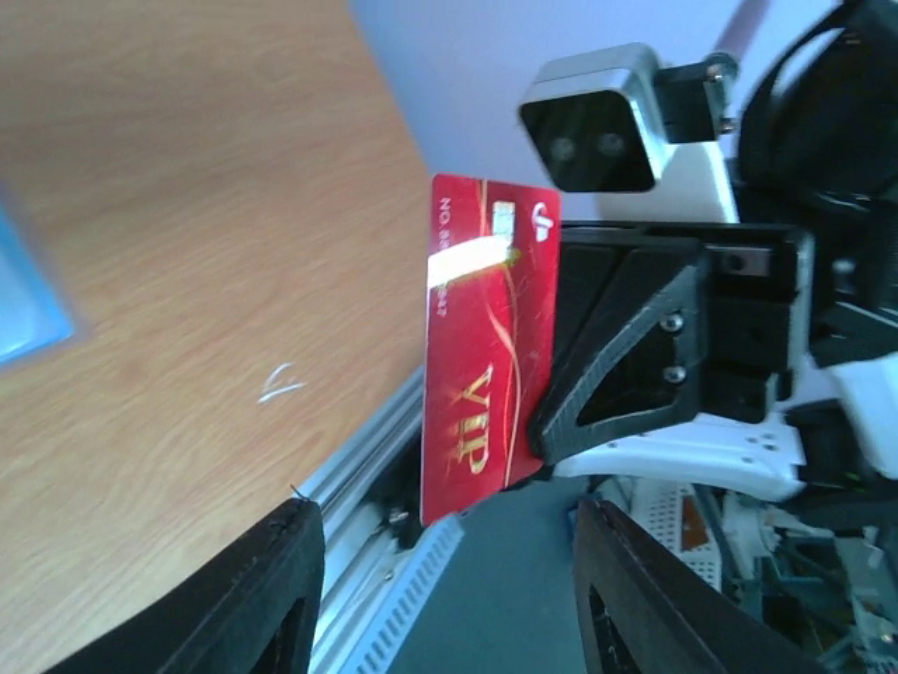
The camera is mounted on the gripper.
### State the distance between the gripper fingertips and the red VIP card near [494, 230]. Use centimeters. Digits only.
8

